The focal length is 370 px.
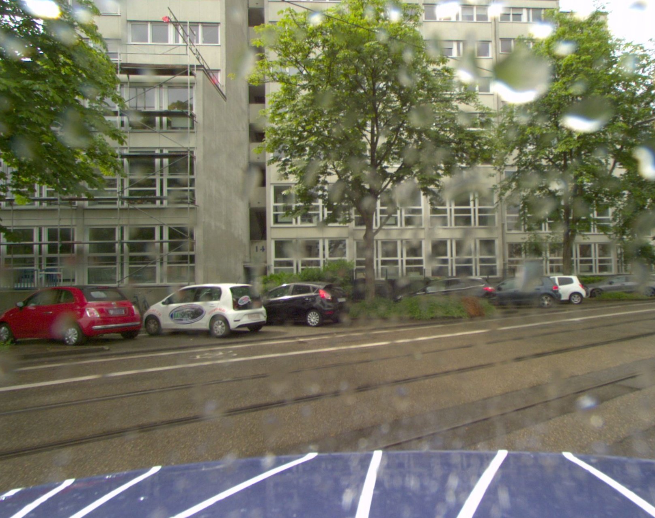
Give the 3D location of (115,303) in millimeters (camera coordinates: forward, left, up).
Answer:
(10451, 5385, -1174)

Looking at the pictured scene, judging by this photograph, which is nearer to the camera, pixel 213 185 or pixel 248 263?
pixel 213 185

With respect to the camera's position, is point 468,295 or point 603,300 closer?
point 468,295

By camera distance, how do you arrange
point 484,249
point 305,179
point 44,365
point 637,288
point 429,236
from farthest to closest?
point 484,249 → point 429,236 → point 637,288 → point 305,179 → point 44,365

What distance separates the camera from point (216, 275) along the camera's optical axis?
2015cm

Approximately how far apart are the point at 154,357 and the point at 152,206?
1313 centimetres

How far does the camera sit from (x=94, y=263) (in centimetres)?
1967

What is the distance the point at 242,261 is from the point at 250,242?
7.35ft

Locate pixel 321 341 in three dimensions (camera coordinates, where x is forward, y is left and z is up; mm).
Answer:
(9870, 108, -2202)

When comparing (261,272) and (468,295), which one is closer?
(468,295)

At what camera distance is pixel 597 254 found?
30318 millimetres

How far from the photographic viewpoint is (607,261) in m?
31.2

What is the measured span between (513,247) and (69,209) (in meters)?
34.5

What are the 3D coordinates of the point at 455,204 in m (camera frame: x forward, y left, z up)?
(26.32, -9.51, 3.97)

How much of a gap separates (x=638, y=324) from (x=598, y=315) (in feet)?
10.3

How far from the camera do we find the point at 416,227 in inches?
1054

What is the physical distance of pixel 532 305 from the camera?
15.4 metres

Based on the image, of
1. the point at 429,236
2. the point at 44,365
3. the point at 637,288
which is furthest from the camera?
the point at 429,236

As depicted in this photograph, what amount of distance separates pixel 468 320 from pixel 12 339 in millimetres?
12889

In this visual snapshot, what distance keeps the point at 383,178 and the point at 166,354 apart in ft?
31.7

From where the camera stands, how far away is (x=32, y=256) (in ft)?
63.6

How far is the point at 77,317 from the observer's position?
963 cm

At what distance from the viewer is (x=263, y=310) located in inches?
448
